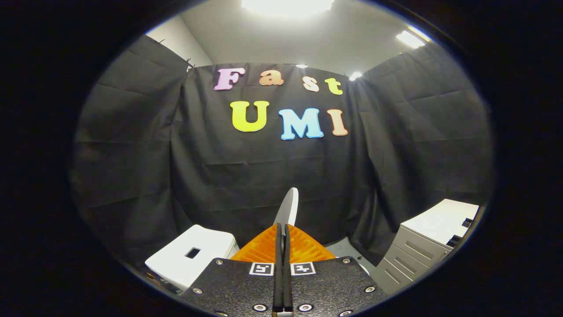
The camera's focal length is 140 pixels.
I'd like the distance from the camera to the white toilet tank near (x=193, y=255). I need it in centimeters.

Looks like 27.6 centimeters.

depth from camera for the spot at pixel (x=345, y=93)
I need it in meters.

It's roughly 1.297 meters from the lens.

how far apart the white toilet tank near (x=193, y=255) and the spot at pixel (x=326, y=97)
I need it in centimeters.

Just about 158.0 centimeters.

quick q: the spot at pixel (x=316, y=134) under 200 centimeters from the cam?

yep

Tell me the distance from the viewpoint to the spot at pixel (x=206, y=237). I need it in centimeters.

Roughly 38.2 centimeters.

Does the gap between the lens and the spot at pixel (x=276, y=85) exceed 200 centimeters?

nope

